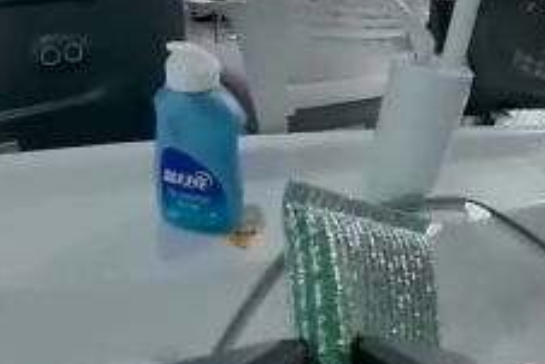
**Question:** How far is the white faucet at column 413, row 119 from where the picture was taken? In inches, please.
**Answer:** 8.9 inches

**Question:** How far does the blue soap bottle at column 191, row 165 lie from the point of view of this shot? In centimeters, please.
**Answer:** 19.7 centimeters

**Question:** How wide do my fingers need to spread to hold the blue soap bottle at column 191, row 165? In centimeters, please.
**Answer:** 4.9 centimeters

